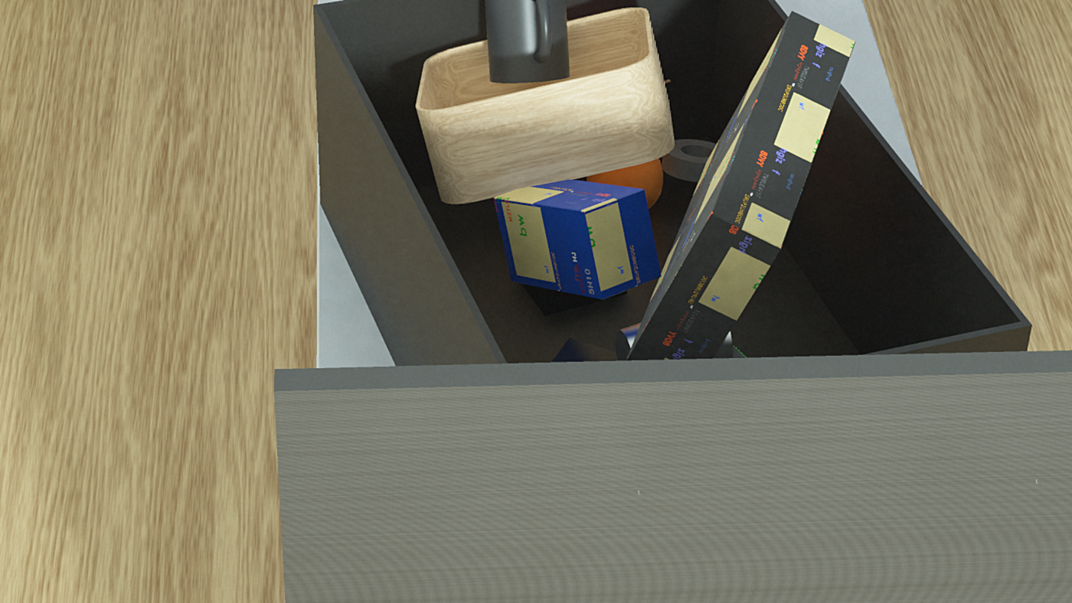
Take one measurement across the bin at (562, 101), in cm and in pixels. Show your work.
Actual span ≈ 20.7 cm
Edges: (424, 134), (663, 78)
Apparent span = √((663 - 424)² + (134 - 78)²) = 245 px
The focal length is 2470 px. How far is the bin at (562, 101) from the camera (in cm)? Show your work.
Depth = focal length × actual span / apparent span = 2470 × 20.7 / 245 = 208.7 cm
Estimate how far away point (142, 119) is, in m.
3.646
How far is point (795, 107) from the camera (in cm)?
192.7
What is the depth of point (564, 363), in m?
1.452
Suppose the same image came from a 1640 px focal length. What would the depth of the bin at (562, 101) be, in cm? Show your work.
Depth = focal length × actual span / apparent span = 1640 × 20.7 / 245 = 138.6 cm
